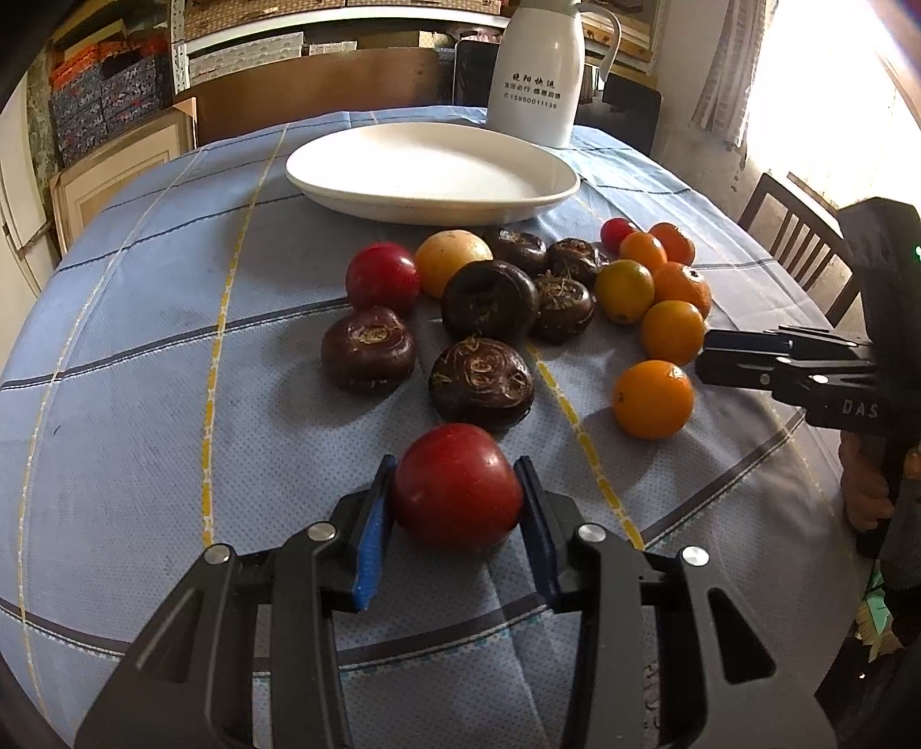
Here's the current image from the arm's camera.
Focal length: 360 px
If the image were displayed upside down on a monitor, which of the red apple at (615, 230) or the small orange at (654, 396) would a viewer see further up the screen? The small orange.
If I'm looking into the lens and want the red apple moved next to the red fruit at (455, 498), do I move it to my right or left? Right.
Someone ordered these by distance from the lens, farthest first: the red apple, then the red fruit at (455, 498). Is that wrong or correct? Correct.
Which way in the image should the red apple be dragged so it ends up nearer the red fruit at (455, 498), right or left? Left.
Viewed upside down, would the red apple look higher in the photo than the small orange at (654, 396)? No.
